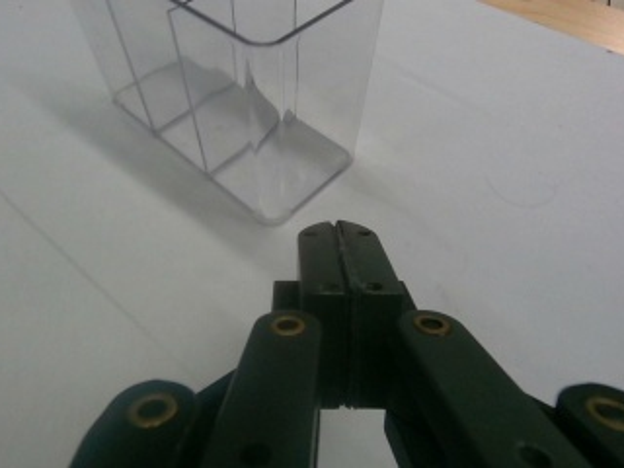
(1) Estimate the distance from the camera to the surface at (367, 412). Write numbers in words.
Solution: fifteen centimetres
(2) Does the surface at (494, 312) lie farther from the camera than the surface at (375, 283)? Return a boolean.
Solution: true
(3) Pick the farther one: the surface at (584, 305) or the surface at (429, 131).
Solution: the surface at (429, 131)
